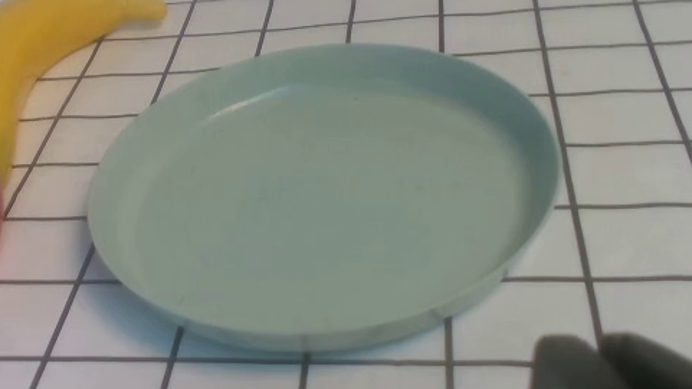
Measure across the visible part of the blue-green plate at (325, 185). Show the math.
True span ~ 18.6 cm
Edge pixels: (89, 216), (558, 182)
Span in pixels = sqrt((558 - 89)**2 + (216 - 182)**2) = 470 px
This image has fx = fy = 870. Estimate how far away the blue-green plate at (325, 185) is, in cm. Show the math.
Depth = focal length * true span / span in pixels = 870 * 18.6 / 470 = 34.4 cm
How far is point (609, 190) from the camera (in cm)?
35.1
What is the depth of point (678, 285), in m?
0.308
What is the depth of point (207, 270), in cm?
34.3
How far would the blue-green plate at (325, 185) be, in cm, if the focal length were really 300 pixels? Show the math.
Depth = focal length * true span / span in pixels = 300 * 18.6 / 470 = 11.9 cm
